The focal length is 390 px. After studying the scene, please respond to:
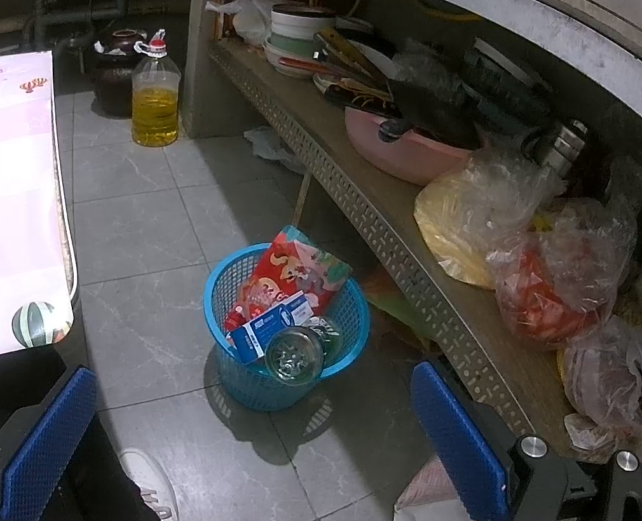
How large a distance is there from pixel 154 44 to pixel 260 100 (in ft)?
1.602

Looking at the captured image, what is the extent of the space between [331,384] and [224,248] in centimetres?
41.5

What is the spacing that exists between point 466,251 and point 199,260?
2.022 ft

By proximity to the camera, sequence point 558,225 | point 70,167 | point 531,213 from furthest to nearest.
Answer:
point 70,167, point 531,213, point 558,225

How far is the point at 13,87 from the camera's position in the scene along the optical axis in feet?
1.198

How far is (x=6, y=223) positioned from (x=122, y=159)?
97.8 cm

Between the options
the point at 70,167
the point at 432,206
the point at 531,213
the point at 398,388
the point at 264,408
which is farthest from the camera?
the point at 70,167

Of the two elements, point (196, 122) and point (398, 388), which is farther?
point (196, 122)

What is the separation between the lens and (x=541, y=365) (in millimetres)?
414

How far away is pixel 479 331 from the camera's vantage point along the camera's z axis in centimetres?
43.0

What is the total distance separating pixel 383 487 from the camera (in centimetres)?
62.1

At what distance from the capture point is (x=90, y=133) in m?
1.130

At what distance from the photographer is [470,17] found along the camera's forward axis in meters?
0.655

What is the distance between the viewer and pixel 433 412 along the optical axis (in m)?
0.103

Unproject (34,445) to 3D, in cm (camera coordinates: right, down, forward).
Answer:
(-6.0, 4.2, 6.1)

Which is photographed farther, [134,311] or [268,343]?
[134,311]

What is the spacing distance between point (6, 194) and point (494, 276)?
19.41 inches

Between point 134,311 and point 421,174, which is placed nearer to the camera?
point 421,174

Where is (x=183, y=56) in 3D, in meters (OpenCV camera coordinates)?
(-0.460, -0.727, 1.189)

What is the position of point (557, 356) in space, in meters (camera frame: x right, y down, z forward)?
(0.309, 0.120, 0.425)

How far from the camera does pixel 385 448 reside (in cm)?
67.7

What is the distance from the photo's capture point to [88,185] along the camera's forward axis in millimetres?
949

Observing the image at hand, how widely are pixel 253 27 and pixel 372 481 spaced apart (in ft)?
3.629
